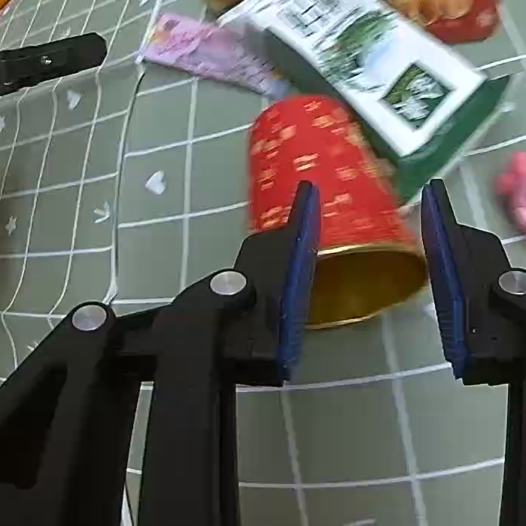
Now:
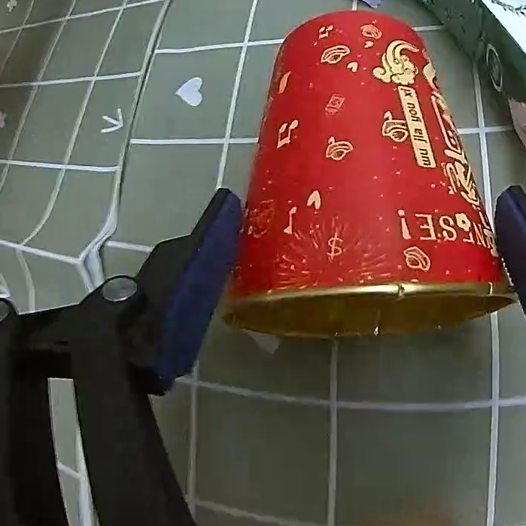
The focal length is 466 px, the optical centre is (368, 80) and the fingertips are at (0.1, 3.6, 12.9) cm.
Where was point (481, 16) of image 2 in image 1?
[345, 99]
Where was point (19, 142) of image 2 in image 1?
[31, 239]
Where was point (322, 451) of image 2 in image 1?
[283, 426]
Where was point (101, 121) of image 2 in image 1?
[93, 214]
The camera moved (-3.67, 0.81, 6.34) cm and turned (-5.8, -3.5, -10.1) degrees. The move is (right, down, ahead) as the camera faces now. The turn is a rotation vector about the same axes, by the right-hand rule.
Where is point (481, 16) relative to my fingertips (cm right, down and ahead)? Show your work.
In image 1: (345, 99)
Lens distortion: small
Without the rotation = (345, 99) rotated by (5.8, 3.5, 10.1) degrees = (375, 50)
Parallax in x = 375 - 481 = -106 px
Pixels from centre = 375 - 368 = 7 px
Depth = (focal length * move right - pixels from centre * move ahead) / parallax = (466 * (-3.67) - 7 * 6.34) / (-106) = (-1710.22 - 44.38) / (-106) = -1754.6 / (-106) = 16.6 cm
Right of the camera = (x - centre x) * depth / focal length = (481 - 368) * 16.6 / 466 = 4.0 cm
Down from the camera = (y - centre y) * depth / focal length = (16 - 80) * 16.6 / 466 = -2.3 cm
Offset = (right, down, depth) - fingertips = (4.0, -2.3, 16.6) - (0.1, 3.6, 12.9) = (3.9, -5.9, 3.7) cm
Would the fingertips close on that exact spot? no
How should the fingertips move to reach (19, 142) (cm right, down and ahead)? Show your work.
In image 1: (31, 239)
Lens distortion: too large to triangulate
Estimated depth ≈ 19.5 cm
Right of the camera ≈ -18.6 cm
Down from the camera ≈ 3.3 cm
Offset = (right, down, depth) - fingertips = (-18.6, 3.3, 19.5) - (0.1, 3.6, 12.9) = (-18.7, -0.3, 6.6) cm
Would the fingertips close on that exact spot? no
